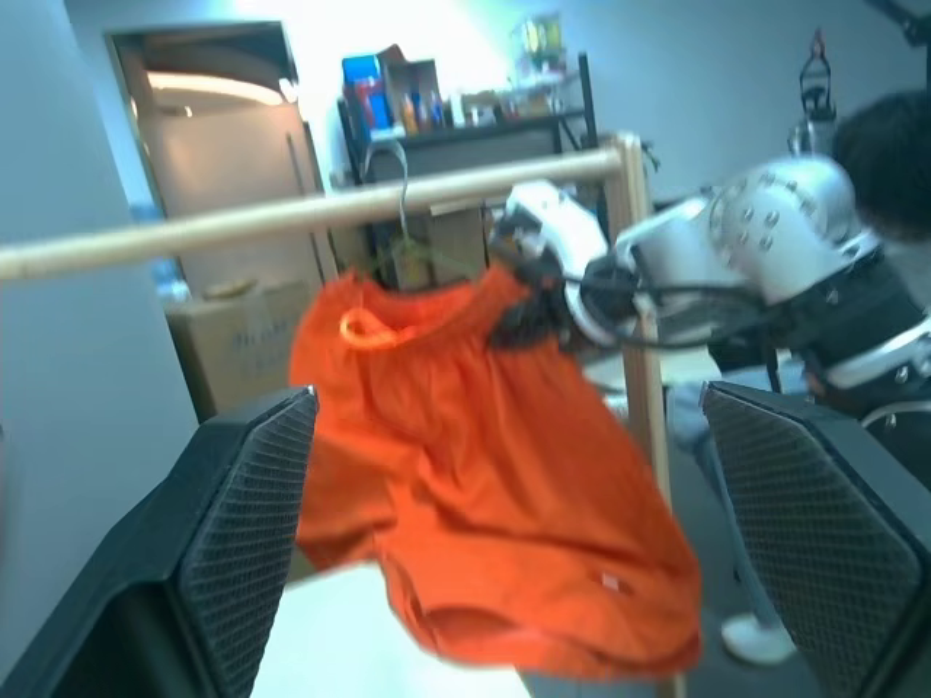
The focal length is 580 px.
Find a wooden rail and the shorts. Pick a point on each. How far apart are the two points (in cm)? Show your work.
Wooden rail: at (293, 218), depth ≈ 47.3 cm
Shorts: at (489, 479), depth ≈ 45.7 cm
Difference in the image plane ≈ 26.6 cm
Depth difference = 47.3 - 45.7 = 1.6 cm
Distance = √(difference in the image plane² + depth difference²) = √(26.6² + 1.6²) = 26.6 cm
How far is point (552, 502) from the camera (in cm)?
42.9
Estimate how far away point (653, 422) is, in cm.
47.1
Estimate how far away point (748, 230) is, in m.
0.299
